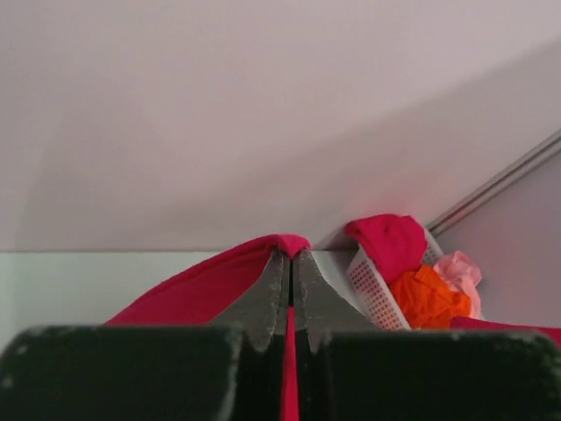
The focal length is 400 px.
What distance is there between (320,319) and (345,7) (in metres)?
0.368

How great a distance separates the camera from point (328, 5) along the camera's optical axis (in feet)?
1.211

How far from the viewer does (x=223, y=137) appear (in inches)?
19.05

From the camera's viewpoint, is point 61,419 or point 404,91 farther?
point 404,91

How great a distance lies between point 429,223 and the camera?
3.282ft

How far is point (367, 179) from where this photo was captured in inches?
27.12

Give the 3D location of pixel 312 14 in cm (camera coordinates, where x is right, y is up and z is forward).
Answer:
(3.0, 18.5, 37.4)

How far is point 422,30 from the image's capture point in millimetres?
427

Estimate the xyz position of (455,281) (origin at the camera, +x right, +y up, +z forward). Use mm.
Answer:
(384, -154, 868)

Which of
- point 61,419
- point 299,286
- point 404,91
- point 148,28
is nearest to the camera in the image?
point 61,419

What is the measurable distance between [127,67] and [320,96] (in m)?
0.215

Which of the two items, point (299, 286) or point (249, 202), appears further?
point (249, 202)

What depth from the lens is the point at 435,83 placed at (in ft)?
1.703

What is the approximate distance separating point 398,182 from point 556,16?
1.126 ft

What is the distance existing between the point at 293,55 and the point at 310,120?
0.110m

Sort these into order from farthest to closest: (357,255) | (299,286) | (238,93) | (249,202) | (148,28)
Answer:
(357,255), (249,202), (238,93), (148,28), (299,286)

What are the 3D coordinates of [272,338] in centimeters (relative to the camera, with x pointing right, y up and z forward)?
(-0.1, -2.2, 7.0)

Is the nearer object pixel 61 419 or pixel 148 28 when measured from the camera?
pixel 61 419

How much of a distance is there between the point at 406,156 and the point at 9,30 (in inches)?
21.62

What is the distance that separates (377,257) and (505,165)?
0.347 meters

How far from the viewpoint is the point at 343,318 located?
0.267 feet

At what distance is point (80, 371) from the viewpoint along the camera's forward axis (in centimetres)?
3.3

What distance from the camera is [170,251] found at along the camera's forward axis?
2.226 feet
